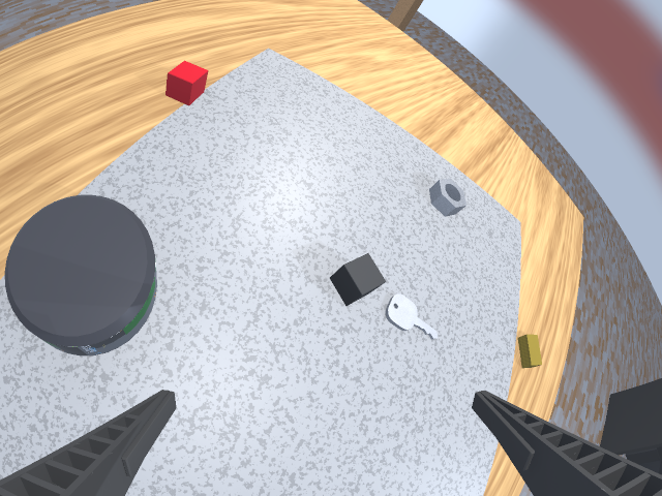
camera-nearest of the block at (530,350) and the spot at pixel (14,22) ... the block at (530,350)
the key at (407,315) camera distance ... 9.5 inches
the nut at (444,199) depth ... 12.1 inches
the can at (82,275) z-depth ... 5.2 inches
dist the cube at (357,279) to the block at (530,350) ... 7.8 inches
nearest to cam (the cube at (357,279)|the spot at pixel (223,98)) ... the cube at (357,279)
